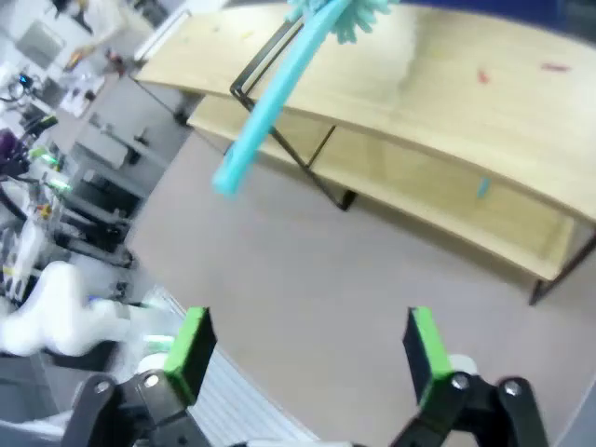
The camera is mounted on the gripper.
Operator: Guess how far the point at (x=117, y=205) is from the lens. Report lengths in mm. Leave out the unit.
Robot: 2217
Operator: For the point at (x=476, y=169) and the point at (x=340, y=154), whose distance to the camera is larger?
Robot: point at (x=340, y=154)
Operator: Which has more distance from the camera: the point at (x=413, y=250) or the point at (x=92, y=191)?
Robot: point at (x=92, y=191)
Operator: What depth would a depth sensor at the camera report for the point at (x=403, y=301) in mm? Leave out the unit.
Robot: 554
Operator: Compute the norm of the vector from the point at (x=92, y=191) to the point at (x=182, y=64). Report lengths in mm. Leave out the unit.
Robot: 2266
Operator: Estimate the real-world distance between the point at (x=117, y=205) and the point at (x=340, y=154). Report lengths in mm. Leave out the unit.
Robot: 2188
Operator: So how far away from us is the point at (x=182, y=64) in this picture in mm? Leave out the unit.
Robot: 526
